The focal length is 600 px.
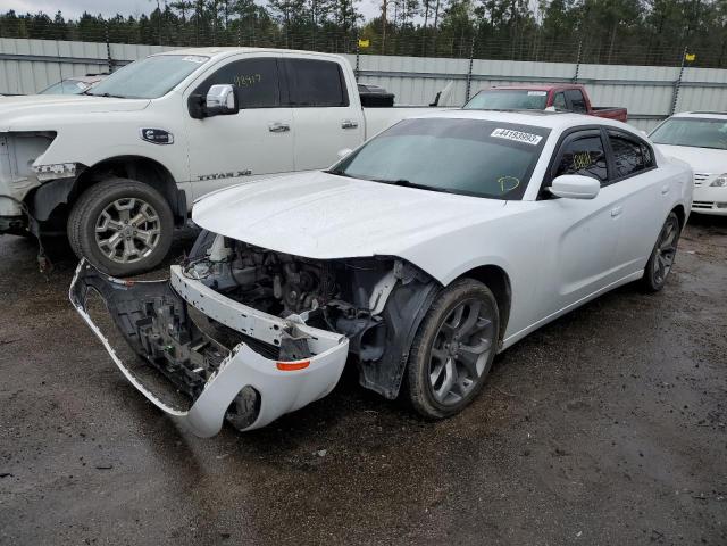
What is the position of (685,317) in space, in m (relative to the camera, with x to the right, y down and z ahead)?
(2.72, 0.38, 5.09)

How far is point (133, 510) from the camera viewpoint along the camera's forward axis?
2.56 metres

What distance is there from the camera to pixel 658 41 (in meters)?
24.3

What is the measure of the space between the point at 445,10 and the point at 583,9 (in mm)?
7824

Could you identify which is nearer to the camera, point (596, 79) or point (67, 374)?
point (67, 374)

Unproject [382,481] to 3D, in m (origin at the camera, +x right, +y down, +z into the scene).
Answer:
(0.09, 0.97, 2.81)

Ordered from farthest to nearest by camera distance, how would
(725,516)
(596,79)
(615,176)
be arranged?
(596,79) > (615,176) > (725,516)

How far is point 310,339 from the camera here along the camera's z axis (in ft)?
9.18

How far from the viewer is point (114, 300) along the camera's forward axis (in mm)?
3645

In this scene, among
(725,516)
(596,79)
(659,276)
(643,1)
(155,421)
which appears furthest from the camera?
(643,1)

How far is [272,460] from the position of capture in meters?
2.93

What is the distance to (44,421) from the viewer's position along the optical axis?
3.19 meters

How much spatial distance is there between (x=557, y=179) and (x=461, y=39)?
1566 cm

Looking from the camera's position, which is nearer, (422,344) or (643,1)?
(422,344)

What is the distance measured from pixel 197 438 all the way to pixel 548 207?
95.4 inches

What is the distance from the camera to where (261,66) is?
6145 millimetres

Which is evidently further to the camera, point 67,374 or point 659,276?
point 659,276

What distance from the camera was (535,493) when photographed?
2770 millimetres

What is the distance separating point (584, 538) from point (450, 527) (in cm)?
55

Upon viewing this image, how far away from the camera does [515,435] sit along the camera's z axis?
10.6 ft

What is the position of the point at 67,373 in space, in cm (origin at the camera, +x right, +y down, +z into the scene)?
(-182, 62, 371)

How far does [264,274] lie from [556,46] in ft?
58.8

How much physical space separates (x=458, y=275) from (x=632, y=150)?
2.66 metres
